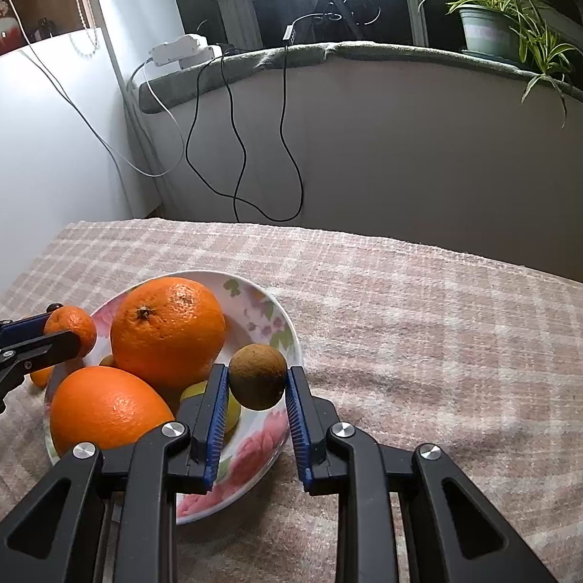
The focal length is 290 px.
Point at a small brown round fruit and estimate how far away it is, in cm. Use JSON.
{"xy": [255, 367], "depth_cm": 11.0}
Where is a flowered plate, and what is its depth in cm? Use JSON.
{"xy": [255, 318], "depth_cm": 18.6}
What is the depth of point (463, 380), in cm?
14.7
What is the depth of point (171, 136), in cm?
55.6
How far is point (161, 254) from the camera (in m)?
0.311
